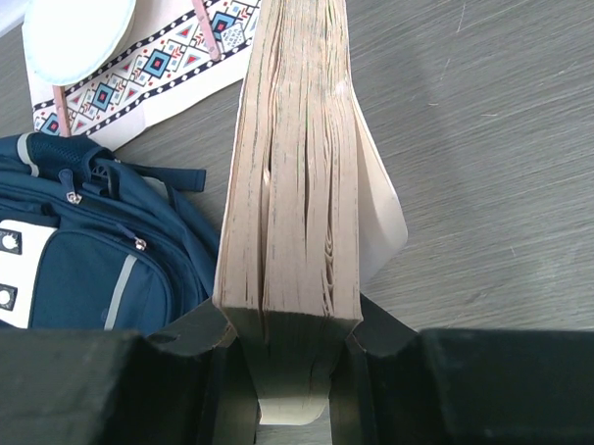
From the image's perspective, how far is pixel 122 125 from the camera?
1.593 ft

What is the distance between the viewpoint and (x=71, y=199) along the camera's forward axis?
0.380 metres

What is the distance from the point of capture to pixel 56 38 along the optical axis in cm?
52.2

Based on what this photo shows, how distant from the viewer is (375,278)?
0.338m

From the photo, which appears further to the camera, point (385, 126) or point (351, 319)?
point (385, 126)

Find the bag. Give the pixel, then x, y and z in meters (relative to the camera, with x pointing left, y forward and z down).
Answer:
(75,266), at (0.207, 0.359, 0.041)

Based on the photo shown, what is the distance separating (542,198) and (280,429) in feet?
0.996

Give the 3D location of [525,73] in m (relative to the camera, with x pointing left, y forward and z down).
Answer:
(-0.187, 0.309, -0.122)

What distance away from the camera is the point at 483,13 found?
1.077ft

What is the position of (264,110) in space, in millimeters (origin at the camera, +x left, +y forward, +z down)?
(8, 91, -27)

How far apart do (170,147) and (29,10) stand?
0.305m

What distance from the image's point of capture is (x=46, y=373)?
0.032 meters

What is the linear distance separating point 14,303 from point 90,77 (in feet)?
1.017

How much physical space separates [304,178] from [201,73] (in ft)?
1.353

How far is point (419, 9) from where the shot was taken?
35.2 centimetres

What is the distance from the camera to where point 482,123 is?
1.043 ft

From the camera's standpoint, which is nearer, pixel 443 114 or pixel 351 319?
pixel 351 319

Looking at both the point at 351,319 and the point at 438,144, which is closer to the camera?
the point at 351,319
